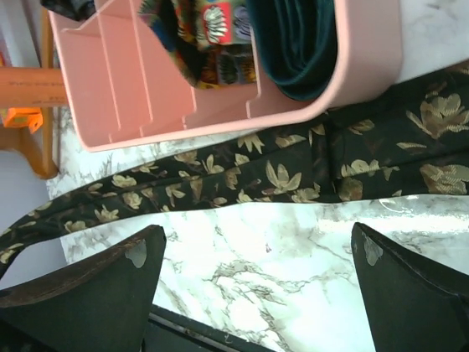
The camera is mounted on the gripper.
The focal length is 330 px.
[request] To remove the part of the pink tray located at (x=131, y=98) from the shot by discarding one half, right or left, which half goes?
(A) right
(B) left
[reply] B
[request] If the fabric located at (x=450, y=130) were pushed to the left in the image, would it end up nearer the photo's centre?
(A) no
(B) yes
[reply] B
